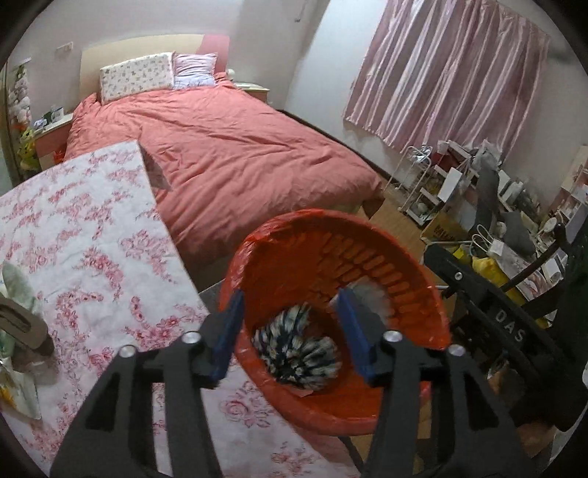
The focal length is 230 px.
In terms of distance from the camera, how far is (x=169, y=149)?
0.765 m

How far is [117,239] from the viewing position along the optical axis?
7.14 inches

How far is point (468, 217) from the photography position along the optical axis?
56.01 inches

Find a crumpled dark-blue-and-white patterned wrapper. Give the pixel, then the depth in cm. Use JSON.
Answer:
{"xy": [297, 353], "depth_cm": 34.9}

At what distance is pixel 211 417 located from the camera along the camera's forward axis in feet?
0.369

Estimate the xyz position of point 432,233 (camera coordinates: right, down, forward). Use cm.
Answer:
(113.2, -5.7, 159.3)

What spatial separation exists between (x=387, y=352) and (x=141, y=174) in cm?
33.8

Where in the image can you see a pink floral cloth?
[92,239]

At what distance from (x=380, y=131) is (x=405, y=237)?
1205 mm

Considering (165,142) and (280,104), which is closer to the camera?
(165,142)

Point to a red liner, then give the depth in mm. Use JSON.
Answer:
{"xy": [331, 216], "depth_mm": 306}

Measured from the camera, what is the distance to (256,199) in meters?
0.673

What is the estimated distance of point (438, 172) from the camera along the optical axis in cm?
152.4

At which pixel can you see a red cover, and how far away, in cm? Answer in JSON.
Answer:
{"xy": [228, 139], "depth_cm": 94.6}

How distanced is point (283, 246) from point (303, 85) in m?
2.994

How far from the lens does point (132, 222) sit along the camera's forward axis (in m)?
0.201

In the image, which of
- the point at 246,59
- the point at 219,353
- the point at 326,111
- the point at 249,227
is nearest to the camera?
the point at 219,353

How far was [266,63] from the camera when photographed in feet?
6.869

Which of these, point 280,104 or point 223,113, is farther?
point 280,104

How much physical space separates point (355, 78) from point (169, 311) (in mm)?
2610

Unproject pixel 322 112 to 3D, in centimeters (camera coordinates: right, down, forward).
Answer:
(36.1, -159.3, 248.6)
